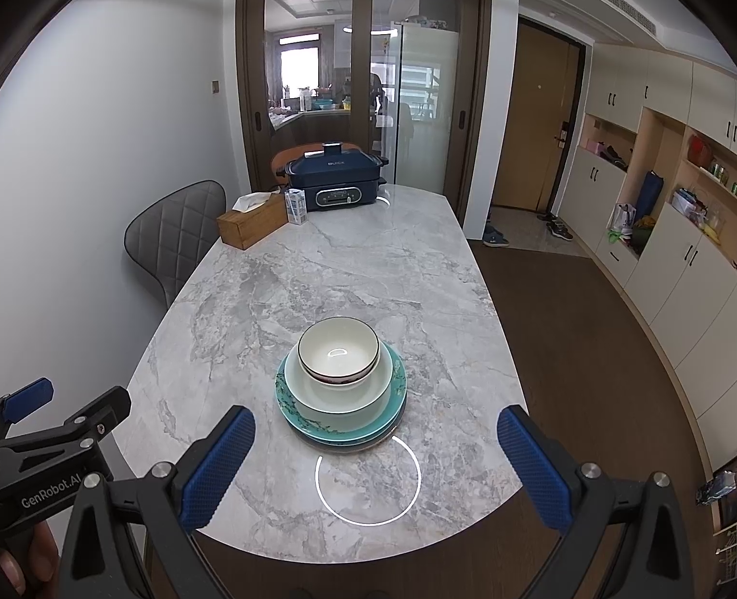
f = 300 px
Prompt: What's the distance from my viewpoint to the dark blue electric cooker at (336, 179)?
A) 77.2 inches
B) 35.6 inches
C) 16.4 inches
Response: B)

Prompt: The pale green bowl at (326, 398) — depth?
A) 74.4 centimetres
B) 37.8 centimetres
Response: B)

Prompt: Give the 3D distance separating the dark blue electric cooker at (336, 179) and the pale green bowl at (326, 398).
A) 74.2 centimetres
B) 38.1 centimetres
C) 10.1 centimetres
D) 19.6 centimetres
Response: A)

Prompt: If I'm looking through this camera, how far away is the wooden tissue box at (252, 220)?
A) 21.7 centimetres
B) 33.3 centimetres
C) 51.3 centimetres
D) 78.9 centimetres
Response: D)

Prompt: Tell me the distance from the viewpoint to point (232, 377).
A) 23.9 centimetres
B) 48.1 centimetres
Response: B)

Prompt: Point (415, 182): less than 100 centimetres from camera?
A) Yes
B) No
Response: B)

